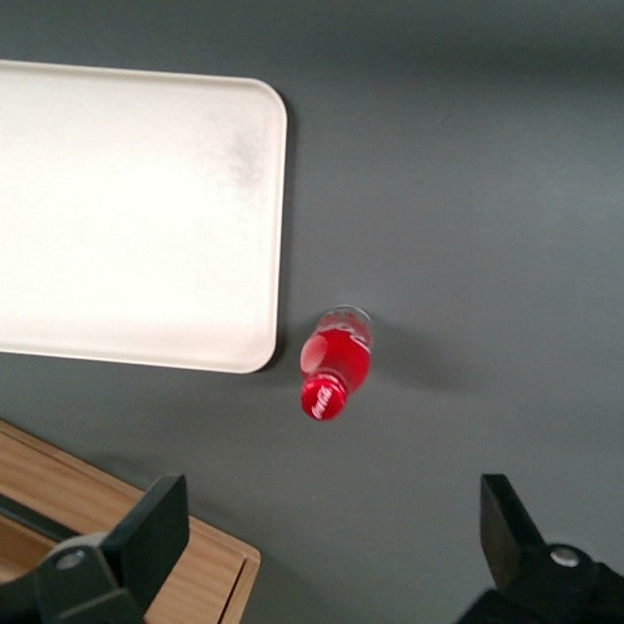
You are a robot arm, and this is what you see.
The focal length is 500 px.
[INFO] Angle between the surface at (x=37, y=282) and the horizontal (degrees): 0 degrees
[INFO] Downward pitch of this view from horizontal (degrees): 78 degrees
